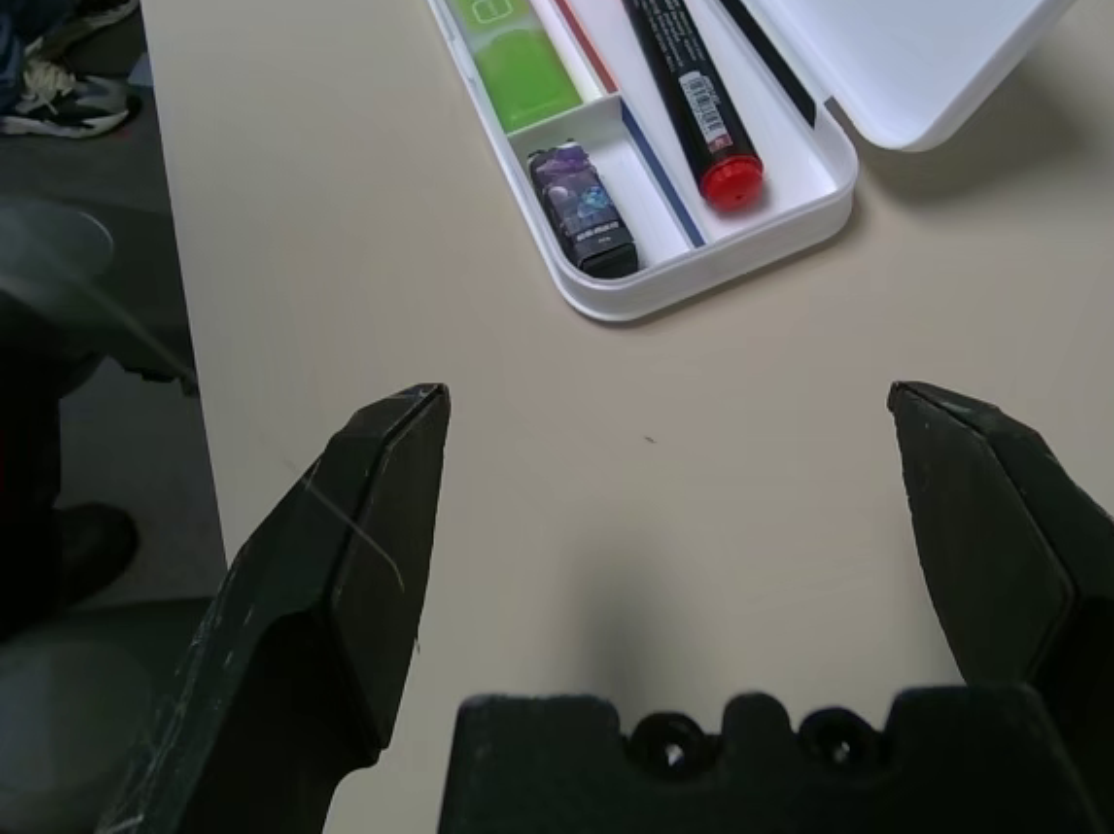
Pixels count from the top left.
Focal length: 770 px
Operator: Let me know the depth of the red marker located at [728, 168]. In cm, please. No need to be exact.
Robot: I'd say 20 centimetres.
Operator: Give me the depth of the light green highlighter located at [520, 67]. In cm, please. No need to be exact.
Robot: I'd estimate 22 centimetres.
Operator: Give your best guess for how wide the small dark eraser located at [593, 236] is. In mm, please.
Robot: Just about 17 millimetres.
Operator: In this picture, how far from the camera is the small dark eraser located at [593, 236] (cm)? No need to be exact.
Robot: The camera is 19 centimetres from the small dark eraser located at [593, 236].
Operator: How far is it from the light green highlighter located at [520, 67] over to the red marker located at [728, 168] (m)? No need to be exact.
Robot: Best guess: 0.07 metres.
